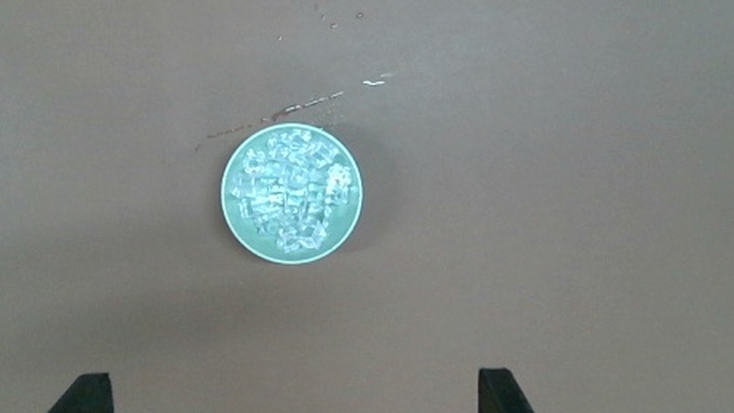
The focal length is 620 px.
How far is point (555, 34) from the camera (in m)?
0.646
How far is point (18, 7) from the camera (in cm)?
62.3
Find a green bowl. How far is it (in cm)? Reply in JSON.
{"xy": [343, 218], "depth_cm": 60.6}
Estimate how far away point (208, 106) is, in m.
0.636
